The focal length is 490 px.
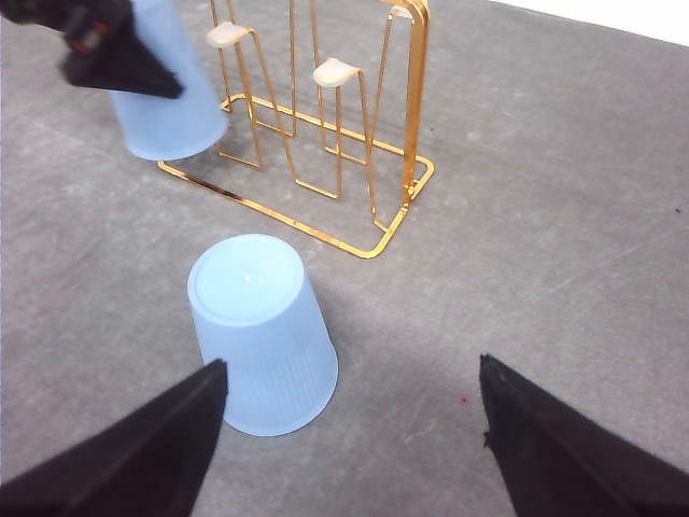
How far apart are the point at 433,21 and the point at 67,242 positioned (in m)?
0.482

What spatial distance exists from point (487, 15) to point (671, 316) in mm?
439

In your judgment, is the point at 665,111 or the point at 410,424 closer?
the point at 410,424

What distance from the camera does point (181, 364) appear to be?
0.326 meters

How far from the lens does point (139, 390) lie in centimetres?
31.5

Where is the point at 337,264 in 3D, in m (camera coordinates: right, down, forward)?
(-0.013, 0.006, 0.377)

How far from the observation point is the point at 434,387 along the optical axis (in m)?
0.315

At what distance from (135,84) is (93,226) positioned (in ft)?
0.432

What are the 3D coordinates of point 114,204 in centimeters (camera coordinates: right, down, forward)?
(-20.4, -4.5, 41.7)

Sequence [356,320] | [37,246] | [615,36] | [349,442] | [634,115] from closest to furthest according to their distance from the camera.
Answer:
[349,442] → [356,320] → [37,246] → [634,115] → [615,36]

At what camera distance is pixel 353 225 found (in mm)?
401

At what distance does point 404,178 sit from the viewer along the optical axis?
38.2 cm

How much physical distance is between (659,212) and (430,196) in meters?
0.189

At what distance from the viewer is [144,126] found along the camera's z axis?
36.9cm

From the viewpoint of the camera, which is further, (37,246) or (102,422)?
(37,246)

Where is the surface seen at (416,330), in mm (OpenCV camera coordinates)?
(44, 51, 341)

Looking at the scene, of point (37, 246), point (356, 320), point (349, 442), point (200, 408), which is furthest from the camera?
point (37, 246)

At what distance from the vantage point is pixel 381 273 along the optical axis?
1.219 ft

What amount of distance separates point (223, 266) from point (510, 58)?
17.87 inches

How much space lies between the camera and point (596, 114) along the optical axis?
19.22 inches

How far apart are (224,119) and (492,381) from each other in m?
0.365

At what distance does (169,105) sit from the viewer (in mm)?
362

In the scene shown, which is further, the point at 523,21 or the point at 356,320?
the point at 523,21
